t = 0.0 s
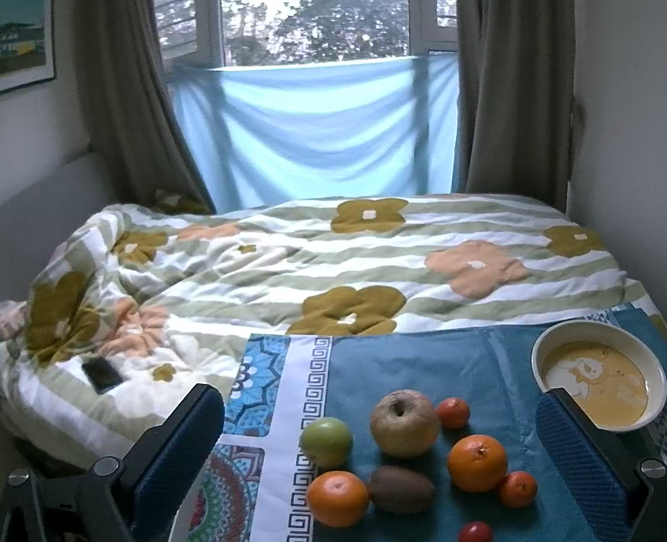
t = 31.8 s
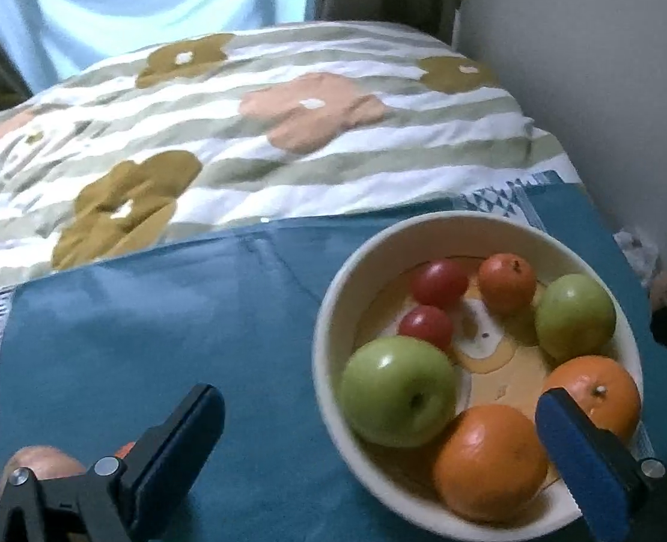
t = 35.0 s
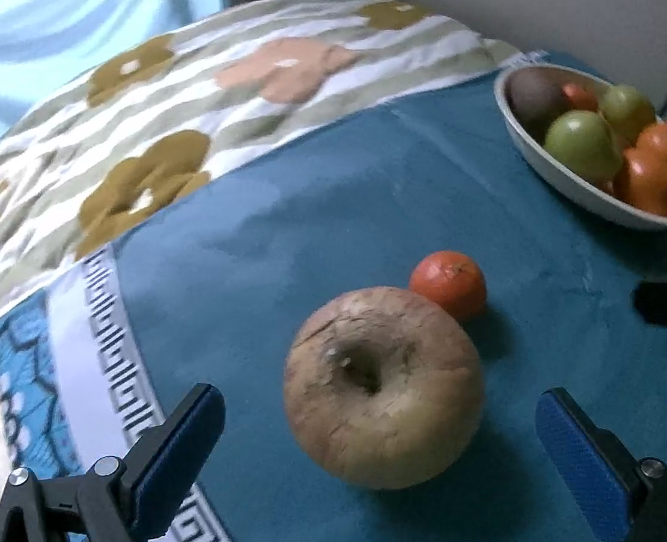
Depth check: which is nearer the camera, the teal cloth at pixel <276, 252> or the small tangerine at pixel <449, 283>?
It looks like the small tangerine is nearer.
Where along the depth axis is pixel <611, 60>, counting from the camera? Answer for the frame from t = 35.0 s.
Roughly 59.7cm.
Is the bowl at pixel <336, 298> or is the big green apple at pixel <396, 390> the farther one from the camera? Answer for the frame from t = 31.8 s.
I'd go with the bowl.
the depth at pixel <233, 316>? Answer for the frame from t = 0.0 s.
94.0cm from the camera.
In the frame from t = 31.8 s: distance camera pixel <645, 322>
Roughly 21.2cm from the viewpoint.
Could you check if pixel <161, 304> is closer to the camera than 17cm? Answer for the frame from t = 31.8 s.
No
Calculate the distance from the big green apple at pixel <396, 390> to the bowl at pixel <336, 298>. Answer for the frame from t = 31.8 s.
Approximately 6.6cm.
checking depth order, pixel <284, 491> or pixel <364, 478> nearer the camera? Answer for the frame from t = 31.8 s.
Looks like pixel <364, 478>.
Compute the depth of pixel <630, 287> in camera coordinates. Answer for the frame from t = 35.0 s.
It's about 17.6cm away.
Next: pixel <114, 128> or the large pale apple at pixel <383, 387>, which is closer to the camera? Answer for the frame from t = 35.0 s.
the large pale apple at pixel <383, 387>
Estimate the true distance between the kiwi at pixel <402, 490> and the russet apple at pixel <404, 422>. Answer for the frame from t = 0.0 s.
Approximately 6.8cm.
